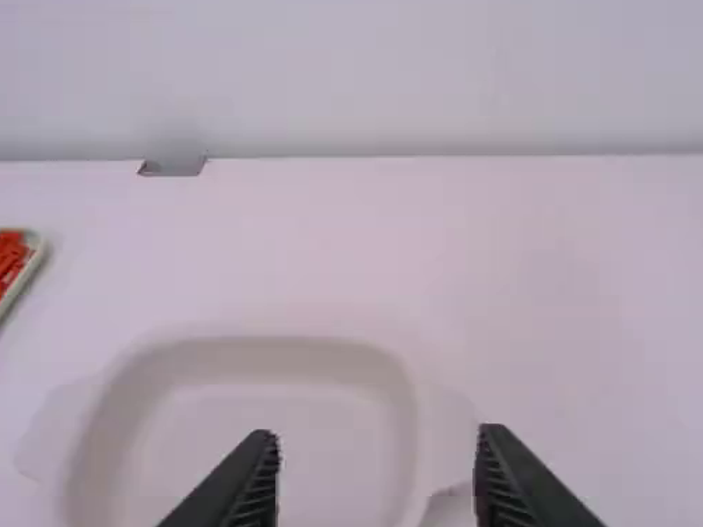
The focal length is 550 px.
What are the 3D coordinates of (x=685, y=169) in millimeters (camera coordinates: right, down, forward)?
(322, -90, 508)

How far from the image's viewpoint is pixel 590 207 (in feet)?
1.55

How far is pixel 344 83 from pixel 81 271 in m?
0.29

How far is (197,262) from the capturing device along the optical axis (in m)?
0.46

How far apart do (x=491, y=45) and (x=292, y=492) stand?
0.41 metres

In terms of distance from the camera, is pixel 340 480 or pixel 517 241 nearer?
pixel 340 480

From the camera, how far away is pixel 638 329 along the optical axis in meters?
0.37

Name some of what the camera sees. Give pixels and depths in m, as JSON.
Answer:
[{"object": "white dish", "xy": [264, 343], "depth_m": 0.344}]

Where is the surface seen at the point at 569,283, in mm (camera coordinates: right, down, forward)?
(166, 15, 408)

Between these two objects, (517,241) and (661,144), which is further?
(661,144)

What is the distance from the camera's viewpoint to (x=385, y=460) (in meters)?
0.31

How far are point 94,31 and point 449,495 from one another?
1.637 ft

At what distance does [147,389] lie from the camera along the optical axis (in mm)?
343

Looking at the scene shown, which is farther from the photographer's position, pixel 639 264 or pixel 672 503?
pixel 639 264

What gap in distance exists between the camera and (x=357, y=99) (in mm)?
538

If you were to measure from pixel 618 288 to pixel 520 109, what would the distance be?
8.52 inches

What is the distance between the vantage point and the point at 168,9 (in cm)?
49.4

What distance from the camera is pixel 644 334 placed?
14.44 inches
